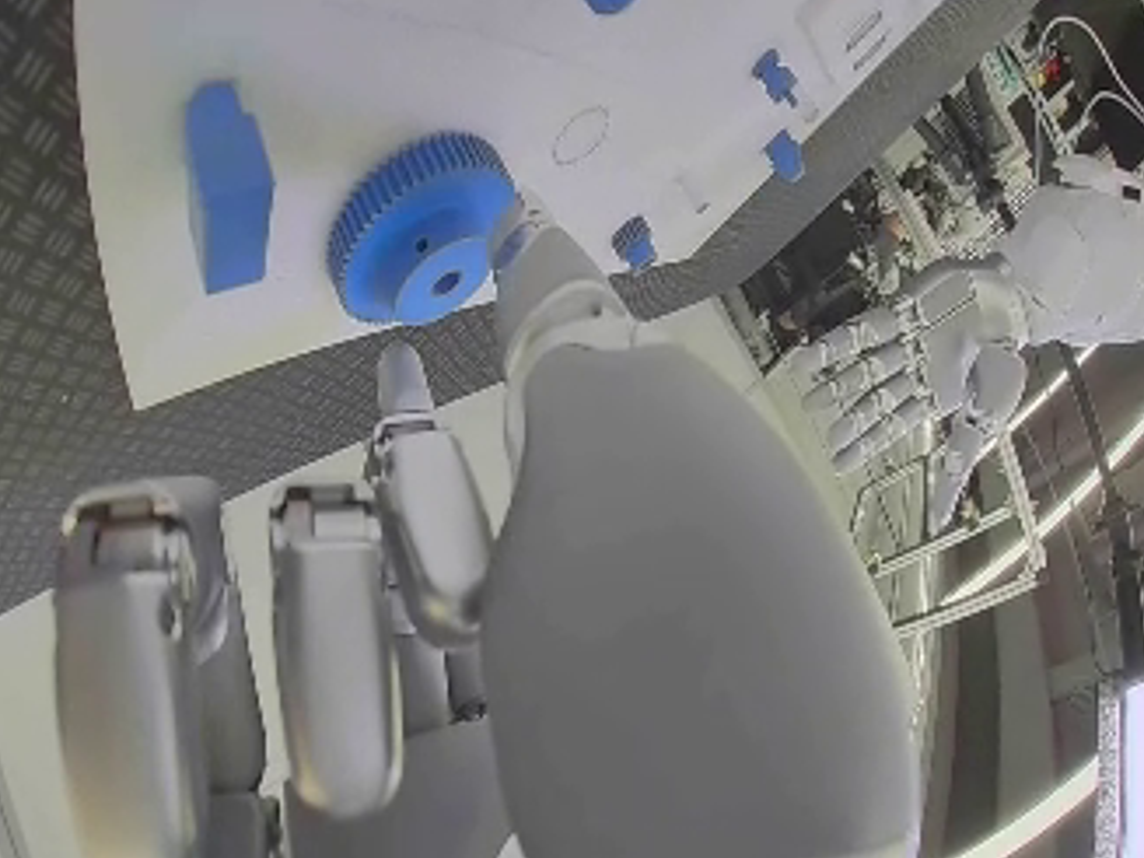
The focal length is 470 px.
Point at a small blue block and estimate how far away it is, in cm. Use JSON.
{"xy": [229, 176], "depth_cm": 6.4}
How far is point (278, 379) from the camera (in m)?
0.184
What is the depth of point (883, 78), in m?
0.271
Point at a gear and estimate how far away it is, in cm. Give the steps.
Position in the image: (425, 225)
Opposite edges: (347, 307), (497, 156)
Apparent span = sqrt((497 - 347)^2 + (307 - 156)^2) = 213 px
Real span: about 5.5 cm
Distance = focal length * real span / apparent span = 470 * 5.5 / 213 = 12.1 cm
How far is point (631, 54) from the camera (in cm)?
13.0
